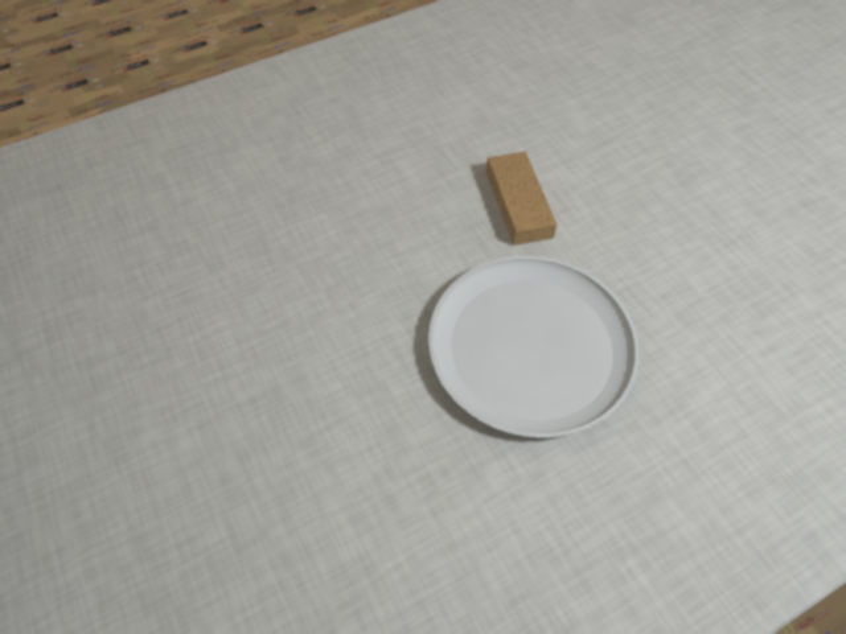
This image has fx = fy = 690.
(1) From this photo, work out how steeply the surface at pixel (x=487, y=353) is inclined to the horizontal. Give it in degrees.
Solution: 0
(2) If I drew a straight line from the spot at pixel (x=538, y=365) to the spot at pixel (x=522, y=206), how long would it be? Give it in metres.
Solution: 0.164
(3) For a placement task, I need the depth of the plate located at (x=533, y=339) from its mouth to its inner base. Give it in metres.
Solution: 0.012
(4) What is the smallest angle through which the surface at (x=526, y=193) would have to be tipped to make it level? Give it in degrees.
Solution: 0
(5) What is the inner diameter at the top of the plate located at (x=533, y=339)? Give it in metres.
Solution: 0.173
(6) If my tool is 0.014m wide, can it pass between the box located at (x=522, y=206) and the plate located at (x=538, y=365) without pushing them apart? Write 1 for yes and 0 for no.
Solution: 1
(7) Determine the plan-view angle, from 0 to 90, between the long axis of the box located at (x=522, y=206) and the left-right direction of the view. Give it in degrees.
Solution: 77
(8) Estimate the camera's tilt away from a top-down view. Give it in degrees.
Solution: 32
